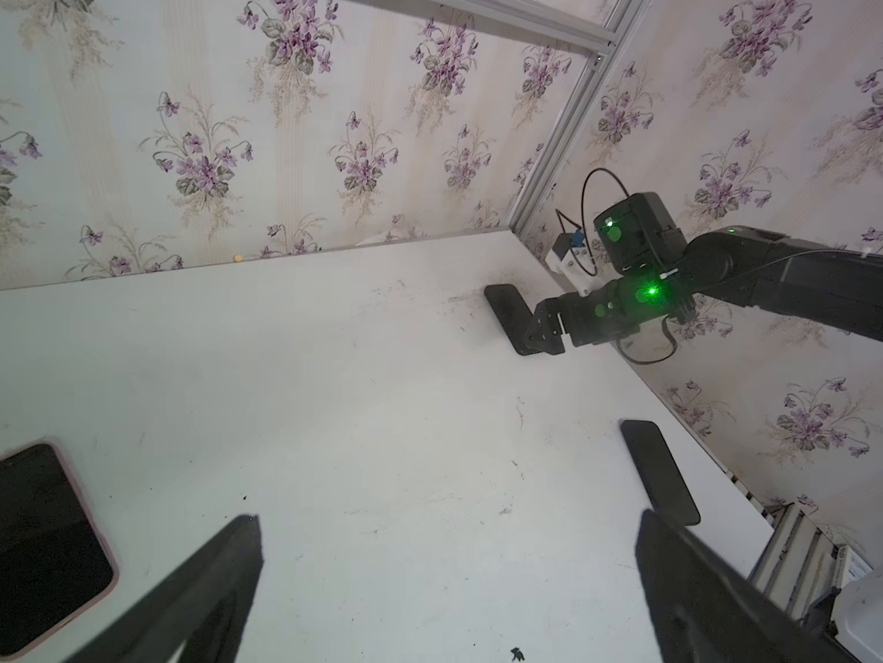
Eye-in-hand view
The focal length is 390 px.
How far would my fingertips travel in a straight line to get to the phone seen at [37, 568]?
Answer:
41.5 cm.
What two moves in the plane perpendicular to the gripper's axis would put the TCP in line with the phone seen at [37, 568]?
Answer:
32.7 cm left, then 21.9 cm down.
